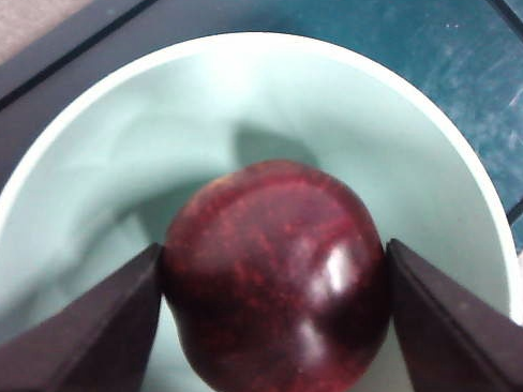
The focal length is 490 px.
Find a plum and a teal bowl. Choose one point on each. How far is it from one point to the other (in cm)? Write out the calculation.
Plum: at (274, 279), depth ≈ 9.8 cm
Teal bowl: at (249, 46), depth ≈ 11.6 cm
Gap in the image plane ≈ 5.1 cm
Depth gap = 11.6 − 9.8 = 1.8 cm
Straight-line distance = √(gap in the image plane² + depth gap²) = √(5.1² + 1.8²) = 5.4 cm
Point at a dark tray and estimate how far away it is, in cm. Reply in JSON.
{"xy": [441, 10], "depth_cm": 18.6}
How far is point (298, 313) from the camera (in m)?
0.10
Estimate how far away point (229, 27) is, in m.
0.17
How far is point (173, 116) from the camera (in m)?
0.13
